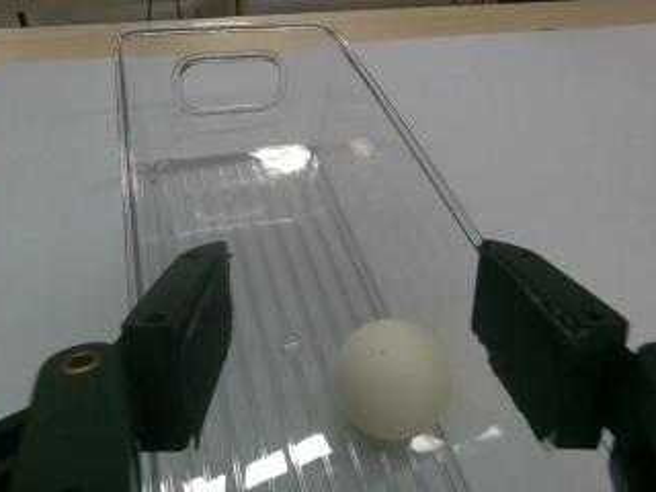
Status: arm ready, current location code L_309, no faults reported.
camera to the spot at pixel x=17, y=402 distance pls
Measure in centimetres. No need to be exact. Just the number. 16
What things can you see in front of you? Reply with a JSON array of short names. ["ball", "clear plastic bin", "table", "gripper fingers"]
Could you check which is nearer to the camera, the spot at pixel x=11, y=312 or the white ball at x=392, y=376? white ball at x=392, y=376
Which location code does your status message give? L_309
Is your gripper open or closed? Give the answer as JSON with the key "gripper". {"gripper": "open"}
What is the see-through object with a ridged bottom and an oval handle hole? A clear plastic bin
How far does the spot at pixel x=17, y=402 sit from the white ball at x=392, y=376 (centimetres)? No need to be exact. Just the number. 14
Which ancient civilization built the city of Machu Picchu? The Inca civilization built Machu Picchu.
